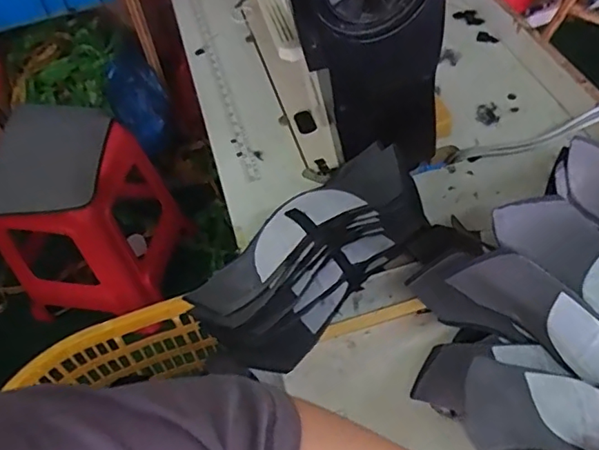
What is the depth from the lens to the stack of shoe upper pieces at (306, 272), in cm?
64.1
